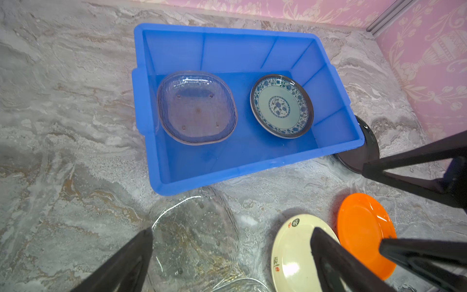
> Starting from the blue bin at (242,55), which way in the image do you go to reach the patterned plate at (279,99): up or down?
down
> If someone slid the patterned plate at (279,99) over to the black plate at (354,157), would it travel up or down in the frame?
down
> Which horizontal direction does the blue bin at (242,55) take toward the black plate at (354,157) in this image, right or left?
right
> If the goal is to move the gripper away from the patterned plate at (279,99), is the correct sideways direction left or right?
left
> Would the fingertips move past the blue bin at (242,55) with the gripper advancing 24 centimetres? Reply YES or NO.
NO
